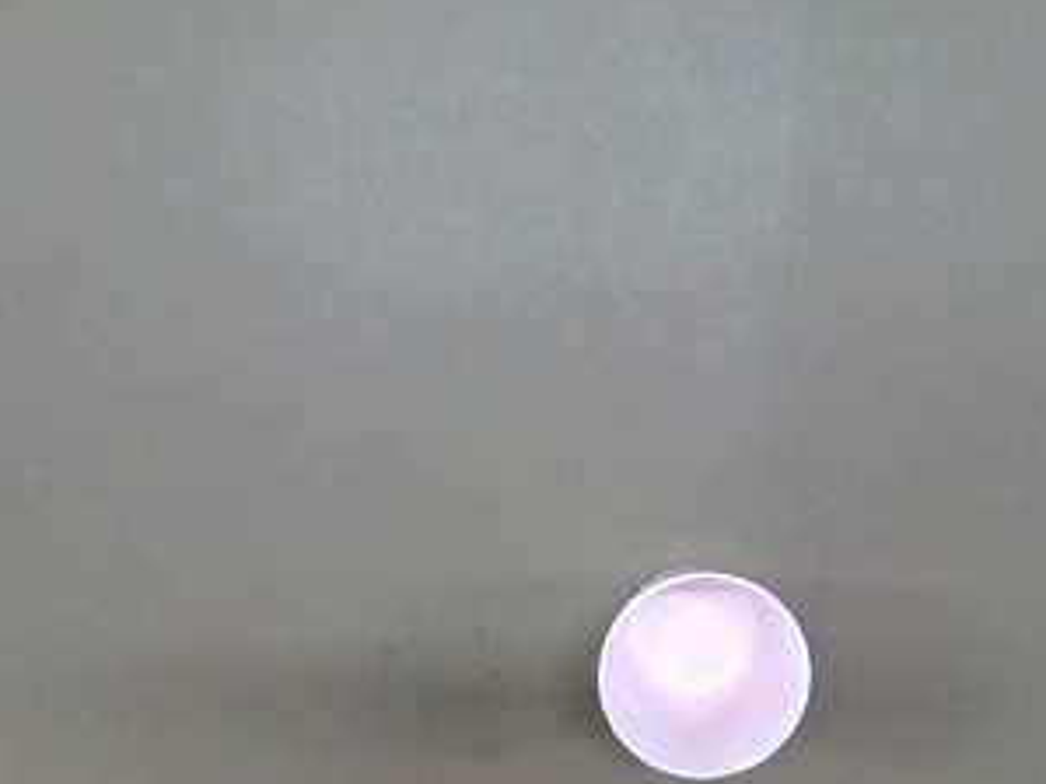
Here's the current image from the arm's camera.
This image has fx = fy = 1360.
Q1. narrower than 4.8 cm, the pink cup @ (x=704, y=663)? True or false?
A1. False

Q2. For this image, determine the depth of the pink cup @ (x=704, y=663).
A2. 55.4 cm

